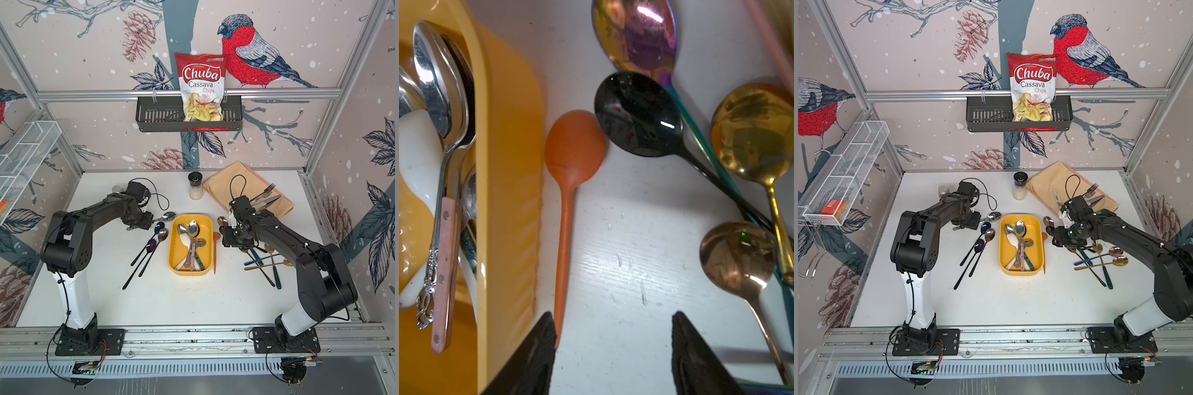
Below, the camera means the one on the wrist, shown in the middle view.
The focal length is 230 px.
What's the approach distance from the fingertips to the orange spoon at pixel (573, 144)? Around 74 mm forward.
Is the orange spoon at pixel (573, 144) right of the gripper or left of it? For the orange spoon at pixel (573, 144), it's left.
